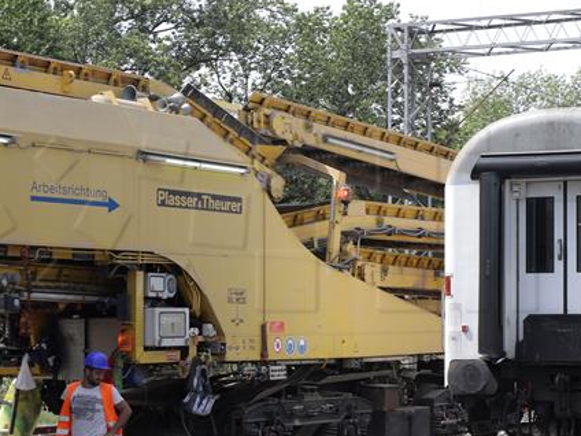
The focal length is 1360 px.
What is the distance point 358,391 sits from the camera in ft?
51.9

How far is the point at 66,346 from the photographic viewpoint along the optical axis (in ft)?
41.8

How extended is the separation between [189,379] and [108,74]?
3.08 m

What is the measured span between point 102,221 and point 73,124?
90cm

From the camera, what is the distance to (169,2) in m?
44.3

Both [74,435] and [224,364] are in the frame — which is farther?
[224,364]

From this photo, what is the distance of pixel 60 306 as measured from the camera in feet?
41.7

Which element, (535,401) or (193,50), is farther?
(193,50)

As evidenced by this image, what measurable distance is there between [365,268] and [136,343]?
4.03 metres

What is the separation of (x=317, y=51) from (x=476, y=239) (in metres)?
31.7

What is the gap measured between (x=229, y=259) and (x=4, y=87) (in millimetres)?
2874

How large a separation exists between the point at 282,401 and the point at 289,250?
62.9 inches

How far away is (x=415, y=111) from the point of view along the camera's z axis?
108ft

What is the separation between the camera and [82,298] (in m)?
12.6

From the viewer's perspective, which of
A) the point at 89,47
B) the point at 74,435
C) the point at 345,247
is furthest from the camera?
the point at 89,47

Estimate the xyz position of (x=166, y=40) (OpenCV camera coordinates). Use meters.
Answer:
(-4.05, -5.81, 44.98)

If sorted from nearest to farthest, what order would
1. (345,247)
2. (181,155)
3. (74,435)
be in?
(74,435) < (181,155) < (345,247)

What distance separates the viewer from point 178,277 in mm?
13295

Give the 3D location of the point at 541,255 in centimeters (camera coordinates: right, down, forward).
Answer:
(250, 37, 1344)

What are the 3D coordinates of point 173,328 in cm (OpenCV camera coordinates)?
(-110, 104, 1290)

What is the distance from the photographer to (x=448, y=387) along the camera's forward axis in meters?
13.5

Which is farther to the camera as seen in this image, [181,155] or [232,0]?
[232,0]

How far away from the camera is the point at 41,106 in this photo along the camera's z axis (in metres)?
12.0
